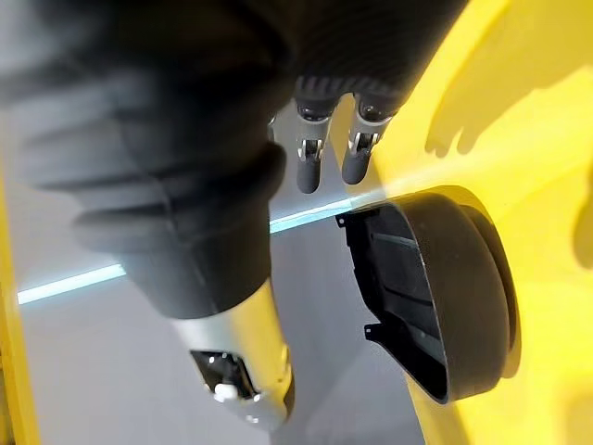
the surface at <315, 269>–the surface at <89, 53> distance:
75.8 cm.
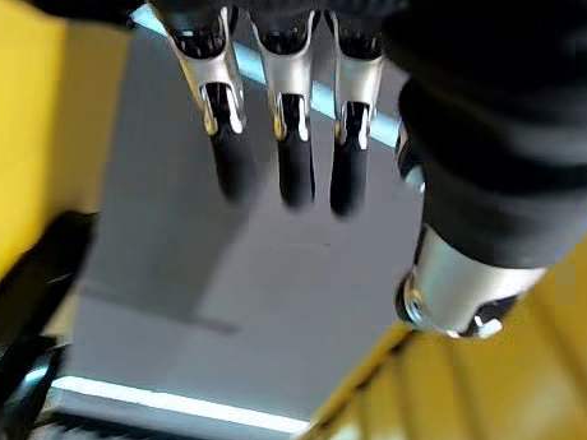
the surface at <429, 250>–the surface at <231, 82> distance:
9.6 cm.
